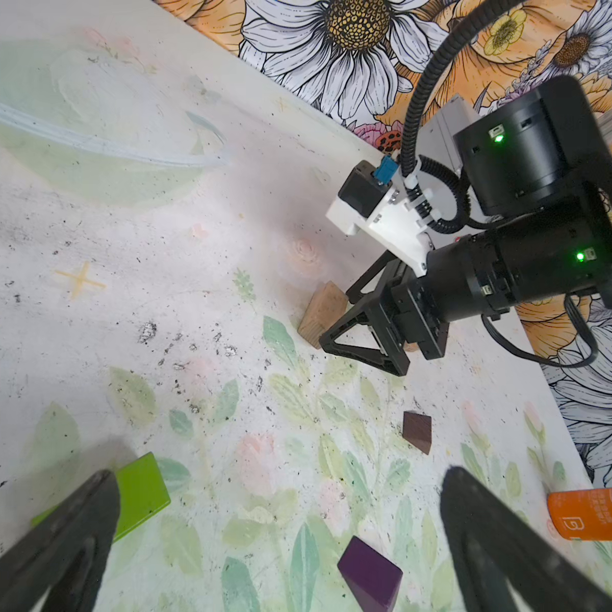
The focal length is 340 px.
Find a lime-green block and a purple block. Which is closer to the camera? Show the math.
Lime-green block: at (143, 493), depth ≈ 19.2 cm
Purple block: at (371, 575), depth ≈ 26.0 cm
Depths: 19.2 < 26.0
Closer: lime-green block
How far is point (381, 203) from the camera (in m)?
0.264
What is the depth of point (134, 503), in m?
0.188
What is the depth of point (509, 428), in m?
0.501
